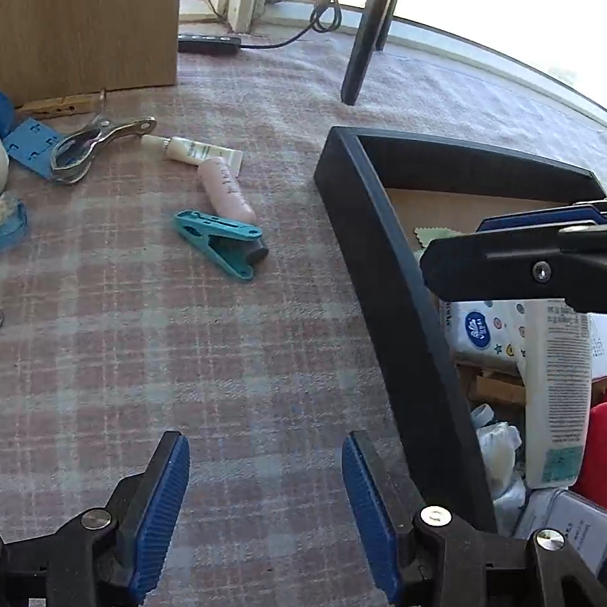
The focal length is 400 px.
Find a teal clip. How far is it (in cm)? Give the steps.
Pixel: (234, 245)
Endpoints: (208, 257), (230, 219)
Apparent size = √((230 - 208)² + (257 - 219)²) = 44 px
Actual size ≈ 2.4 cm
Depth = focal length · actual size / apparent size = 400 · 2.4 / 44 = 21.8 cm
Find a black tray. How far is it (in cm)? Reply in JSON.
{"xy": [361, 163], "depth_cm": 20.0}
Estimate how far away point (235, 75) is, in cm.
28.6
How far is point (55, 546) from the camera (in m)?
0.06
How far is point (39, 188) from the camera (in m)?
0.21
